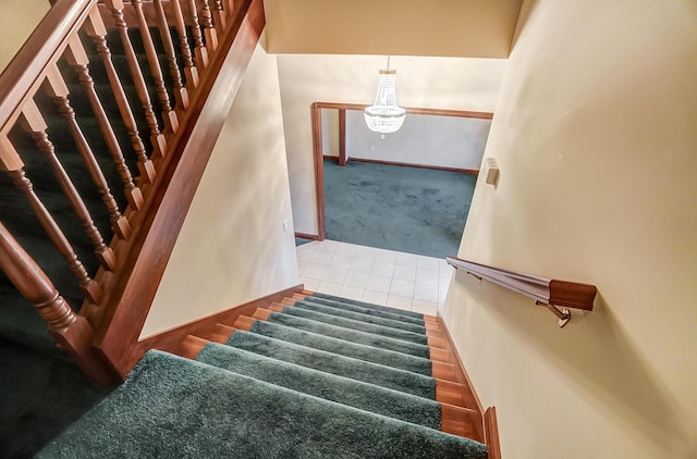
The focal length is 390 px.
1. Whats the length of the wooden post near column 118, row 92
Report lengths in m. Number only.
0.76
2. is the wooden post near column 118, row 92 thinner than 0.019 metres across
No
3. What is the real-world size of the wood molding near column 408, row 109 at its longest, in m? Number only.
1.60
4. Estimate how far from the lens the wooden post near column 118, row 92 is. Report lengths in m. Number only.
1.68
